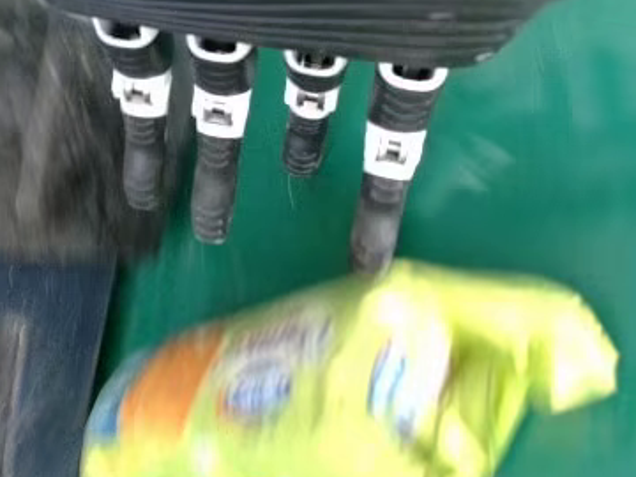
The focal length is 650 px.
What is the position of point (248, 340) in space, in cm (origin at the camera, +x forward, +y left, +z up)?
(14.0, 1.5, -2.2)

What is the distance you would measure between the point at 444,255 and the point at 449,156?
2.4 cm

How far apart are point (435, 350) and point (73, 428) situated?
19.5cm

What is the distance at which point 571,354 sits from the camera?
11.8cm

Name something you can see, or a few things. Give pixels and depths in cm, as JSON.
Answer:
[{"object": "packet", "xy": [322, 410], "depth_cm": 10.8}]

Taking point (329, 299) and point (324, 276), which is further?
point (324, 276)

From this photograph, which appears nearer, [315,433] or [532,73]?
[315,433]

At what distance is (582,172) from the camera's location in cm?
13.1

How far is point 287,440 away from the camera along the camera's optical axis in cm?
11.3

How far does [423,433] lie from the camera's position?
0.104 meters

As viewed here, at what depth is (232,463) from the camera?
126mm

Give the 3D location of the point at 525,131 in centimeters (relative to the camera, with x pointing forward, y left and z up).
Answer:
(14.0, -4.7, 2.3)

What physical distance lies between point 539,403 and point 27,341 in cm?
18.1

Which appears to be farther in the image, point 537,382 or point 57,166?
point 57,166

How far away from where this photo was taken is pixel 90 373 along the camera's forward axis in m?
0.249

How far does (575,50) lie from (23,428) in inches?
9.30

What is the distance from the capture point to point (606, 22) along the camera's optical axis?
0.416 feet

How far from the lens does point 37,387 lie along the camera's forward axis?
0.774ft
